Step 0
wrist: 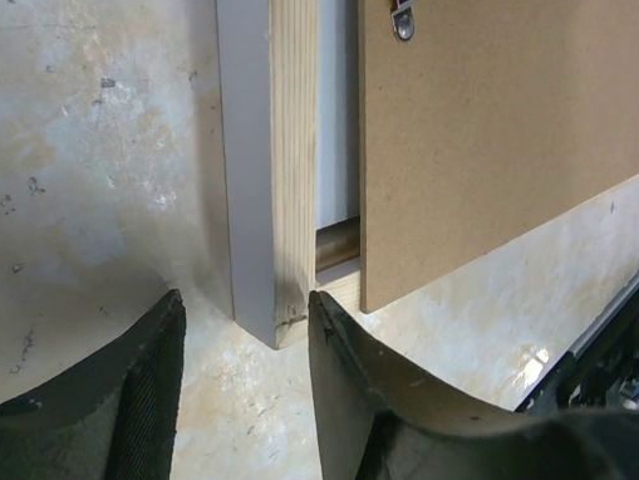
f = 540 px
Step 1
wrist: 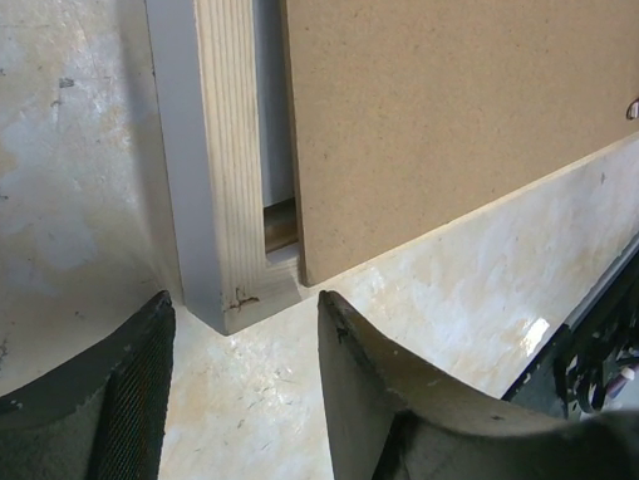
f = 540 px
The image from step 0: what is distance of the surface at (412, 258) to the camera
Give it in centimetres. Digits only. 17.9
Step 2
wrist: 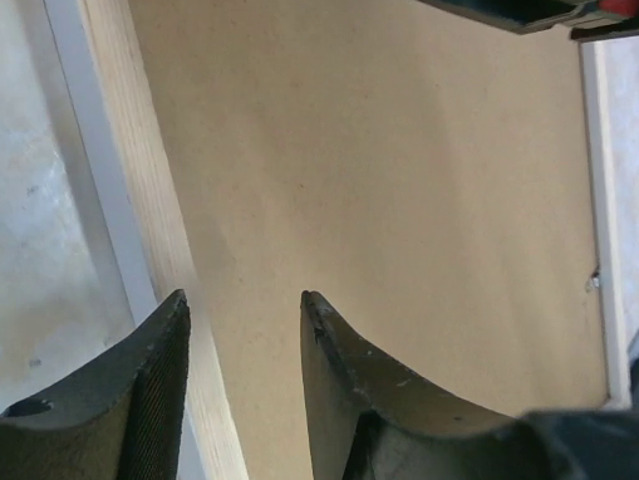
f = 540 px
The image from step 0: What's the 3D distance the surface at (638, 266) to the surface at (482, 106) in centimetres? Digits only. 30.3
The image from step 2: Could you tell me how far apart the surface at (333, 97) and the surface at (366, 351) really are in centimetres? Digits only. 13.4
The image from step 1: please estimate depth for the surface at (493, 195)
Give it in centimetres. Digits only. 20.7
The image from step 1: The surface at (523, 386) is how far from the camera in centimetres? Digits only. 35.7
